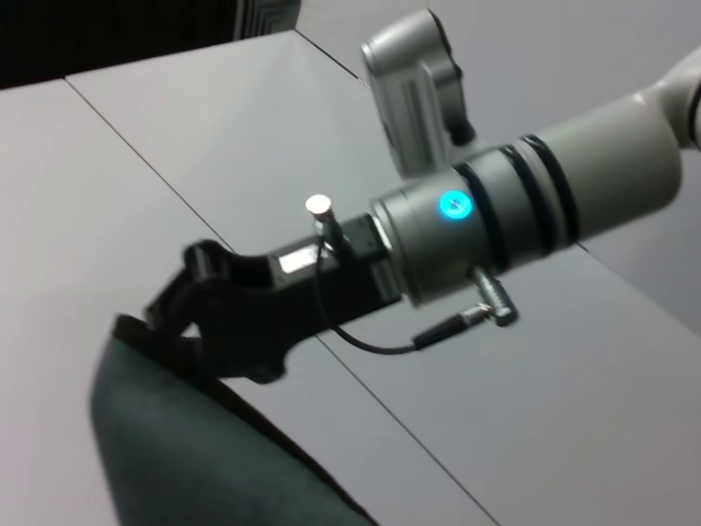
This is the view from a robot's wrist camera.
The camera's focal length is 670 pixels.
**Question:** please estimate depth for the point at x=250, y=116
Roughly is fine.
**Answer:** 86 centimetres

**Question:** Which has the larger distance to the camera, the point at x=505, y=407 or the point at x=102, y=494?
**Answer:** the point at x=505, y=407

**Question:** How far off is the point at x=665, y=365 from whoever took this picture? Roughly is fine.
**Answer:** 73 centimetres

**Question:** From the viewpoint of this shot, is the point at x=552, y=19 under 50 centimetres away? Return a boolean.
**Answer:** false

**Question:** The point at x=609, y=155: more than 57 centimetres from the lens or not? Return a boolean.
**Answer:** false

